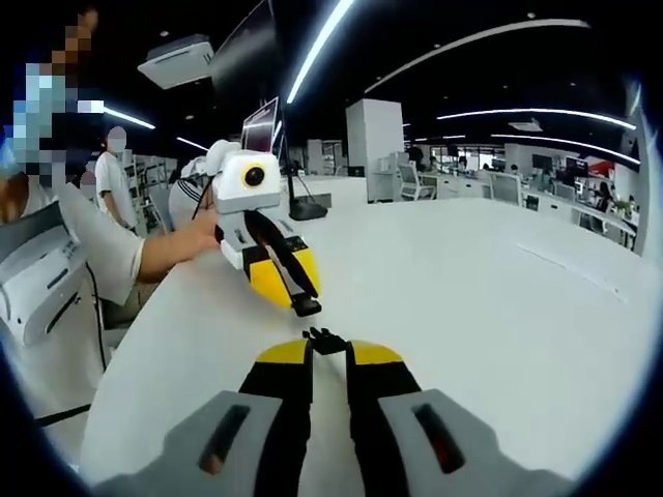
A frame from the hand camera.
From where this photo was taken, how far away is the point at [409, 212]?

From the viewpoint of this photo, the point at [409, 212] is 54.2 cm away.

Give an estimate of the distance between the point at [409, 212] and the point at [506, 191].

The direct distance between the point at [409, 212] and the point at [506, 191] works out to 211.7 cm.

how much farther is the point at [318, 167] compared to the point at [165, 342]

The point at [318, 167] is farther from the camera than the point at [165, 342] by 535.9 cm.

